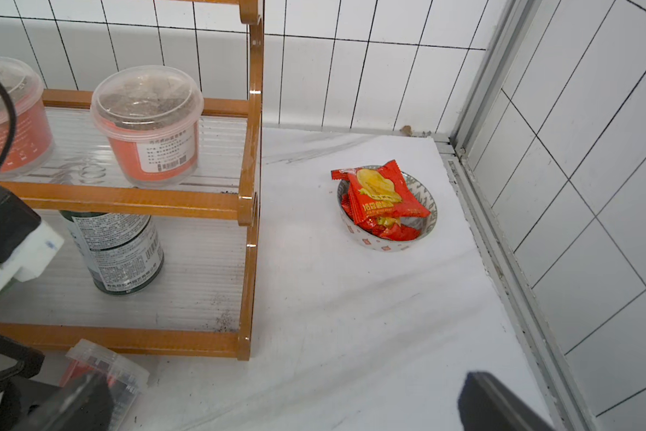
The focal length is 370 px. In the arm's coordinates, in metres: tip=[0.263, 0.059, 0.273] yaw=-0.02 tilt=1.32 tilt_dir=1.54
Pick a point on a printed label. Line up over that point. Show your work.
Printed label: at (115, 252)
Where the gripper would land: below the image
Offset right in the image ≈ -0.151 m
Offset up in the image ≈ 0.174 m
Image right, in the arm's axes = (cos(yaw), sin(yaw)) = (cos(-0.02), sin(-0.02)) = (1.000, -0.020)
Image up, in the arm's axes = (-sin(yaw), cos(yaw)) = (0.020, 1.000)
Move = offset right * image right + offset up * image up = -0.151 * (1.000, -0.020) + 0.174 * (0.020, 1.000) = (-0.148, 0.177) m
New position = tip + move = (0.263, 0.059) + (-0.148, 0.177) = (0.115, 0.236) m
Length of the move = sqrt((-0.148)^2 + 0.177^2) = 0.231 m
Lined up to begin with (within 0.02 m)? 0.231 >= 0.02, so no
